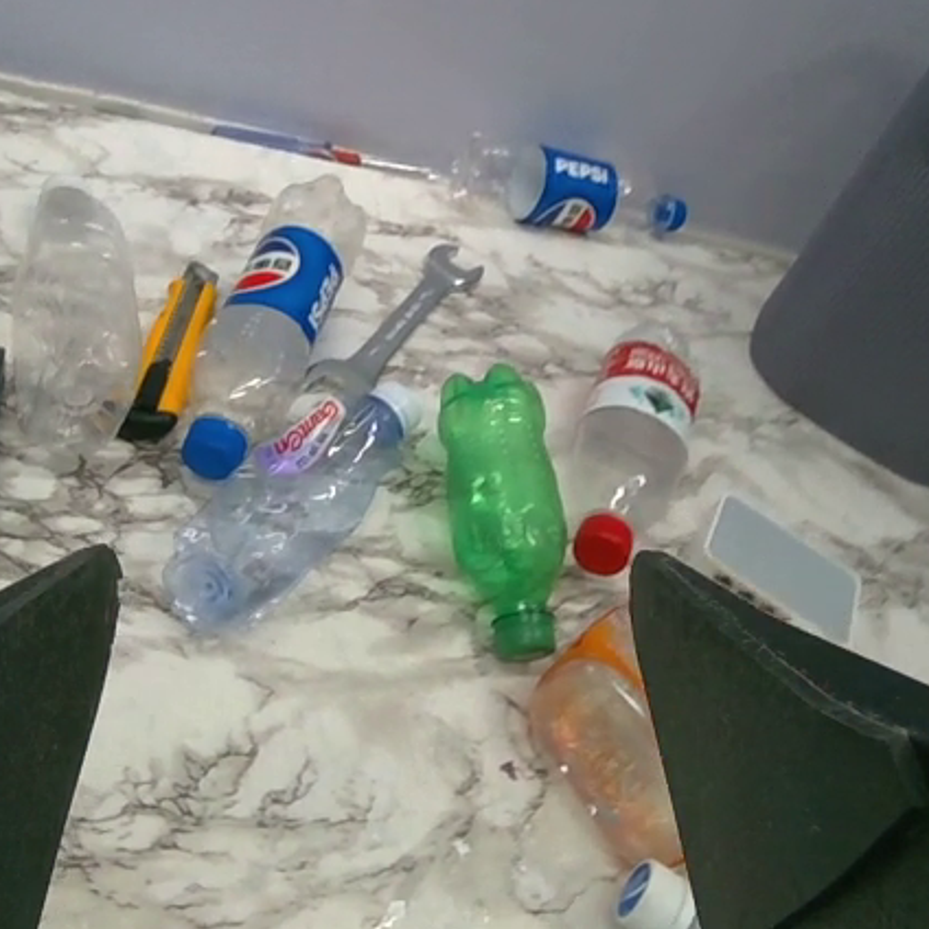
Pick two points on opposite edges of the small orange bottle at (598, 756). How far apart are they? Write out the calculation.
Physical size ≈ 10.0 cm
Endpoints: (572, 643), (622, 859)
Apparent size = √((622 - 572)² + (859 - 643)²) = 222 px
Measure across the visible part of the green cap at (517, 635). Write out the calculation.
Physical size ≈ 3.0 cm
Endpoints: (494, 635), (555, 635)
Apparent size = 555 - 494 = 61 px
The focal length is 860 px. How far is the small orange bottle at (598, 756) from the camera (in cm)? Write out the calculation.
Depth = focal length · physical size / apparent size = 860 · 10.0 / 222 = 38.7 cm
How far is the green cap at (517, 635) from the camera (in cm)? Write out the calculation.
Depth = focal length · physical size / apparent size = 860 · 3.0 / 61 = 42.3 cm
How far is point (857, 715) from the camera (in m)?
0.079
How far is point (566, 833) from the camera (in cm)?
39.4
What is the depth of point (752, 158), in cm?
79.0
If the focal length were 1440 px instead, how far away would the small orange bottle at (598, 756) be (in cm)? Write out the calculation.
Depth = focal length · physical size / apparent size = 1440 · 10.0 / 222 = 64.9 cm
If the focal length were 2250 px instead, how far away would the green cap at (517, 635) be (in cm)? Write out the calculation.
Depth = focal length · physical size / apparent size = 2250 · 3.0 / 61 = 110.7 cm
